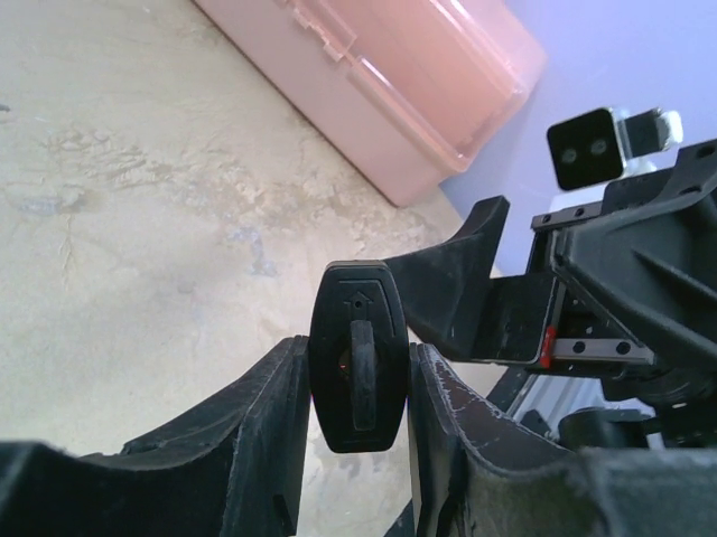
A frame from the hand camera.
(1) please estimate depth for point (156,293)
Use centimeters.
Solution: 37.8 centimeters
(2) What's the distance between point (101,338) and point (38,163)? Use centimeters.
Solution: 14.7 centimeters
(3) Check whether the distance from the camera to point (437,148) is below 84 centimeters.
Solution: yes
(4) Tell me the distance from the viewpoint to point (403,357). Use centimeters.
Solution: 13.9 centimeters
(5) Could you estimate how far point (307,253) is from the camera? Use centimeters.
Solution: 49.1 centimeters
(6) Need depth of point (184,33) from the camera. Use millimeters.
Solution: 542 millimeters
